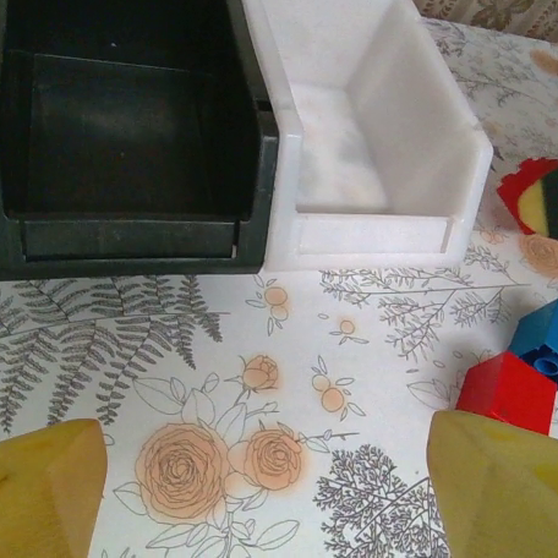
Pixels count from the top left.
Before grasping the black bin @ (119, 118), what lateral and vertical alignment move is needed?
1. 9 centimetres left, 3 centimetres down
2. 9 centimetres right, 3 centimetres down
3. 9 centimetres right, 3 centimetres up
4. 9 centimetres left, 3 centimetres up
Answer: 4.
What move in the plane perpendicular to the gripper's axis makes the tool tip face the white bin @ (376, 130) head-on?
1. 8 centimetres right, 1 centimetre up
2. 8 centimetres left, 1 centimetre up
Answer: 1.
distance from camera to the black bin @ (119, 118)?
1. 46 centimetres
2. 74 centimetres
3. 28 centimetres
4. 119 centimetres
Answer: 3.
